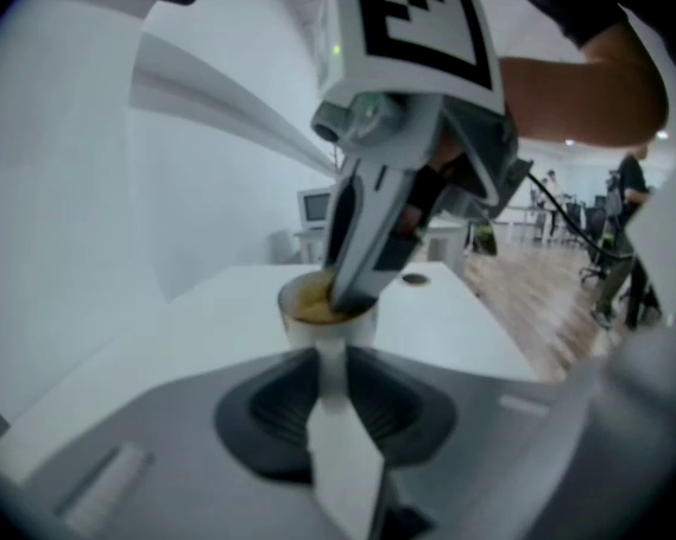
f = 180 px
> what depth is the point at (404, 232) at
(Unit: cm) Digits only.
10.3
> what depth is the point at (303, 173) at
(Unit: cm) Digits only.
159.3
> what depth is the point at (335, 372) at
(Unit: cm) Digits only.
8.5
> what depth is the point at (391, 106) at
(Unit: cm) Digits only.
6.9
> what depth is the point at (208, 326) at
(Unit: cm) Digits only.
23.4
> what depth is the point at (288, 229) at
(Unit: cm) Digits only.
130.6
